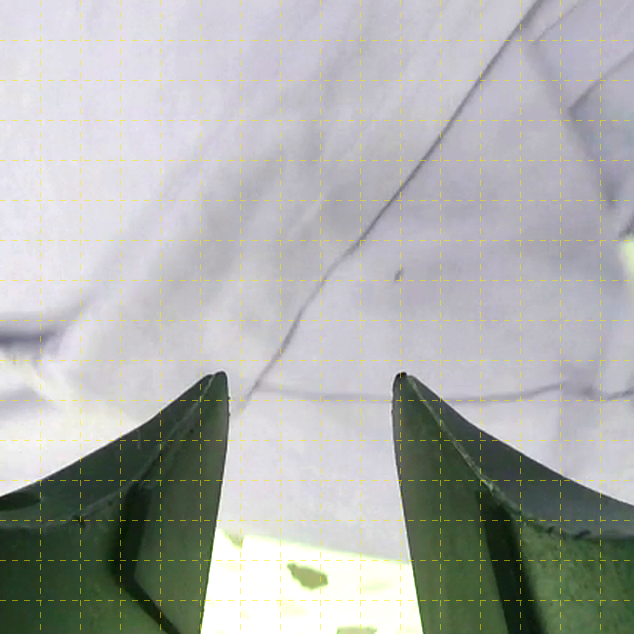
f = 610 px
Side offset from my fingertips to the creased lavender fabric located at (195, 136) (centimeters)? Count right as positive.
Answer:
-3.7
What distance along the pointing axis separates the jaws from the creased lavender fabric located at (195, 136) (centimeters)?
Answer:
8.7
